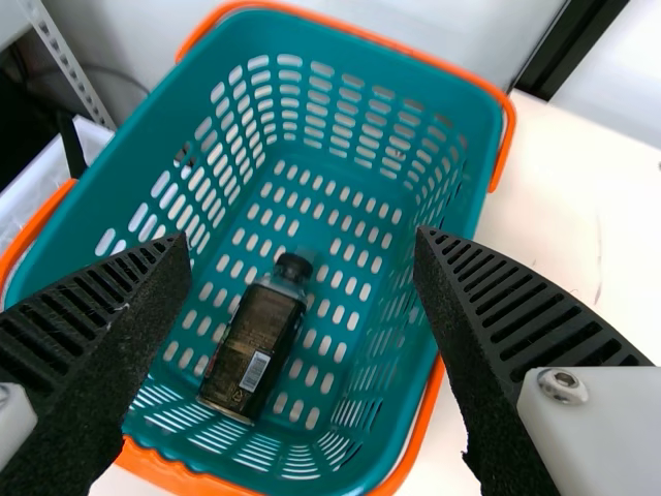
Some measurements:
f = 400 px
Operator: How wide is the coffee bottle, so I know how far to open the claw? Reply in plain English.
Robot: About 6.0 cm.
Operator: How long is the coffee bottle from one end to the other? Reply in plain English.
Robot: It comes to about 15.8 cm.
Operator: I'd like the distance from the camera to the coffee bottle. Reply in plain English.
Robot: I'd say 36.0 cm.
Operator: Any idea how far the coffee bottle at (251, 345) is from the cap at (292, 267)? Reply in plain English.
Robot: I'd say 8.9 cm.
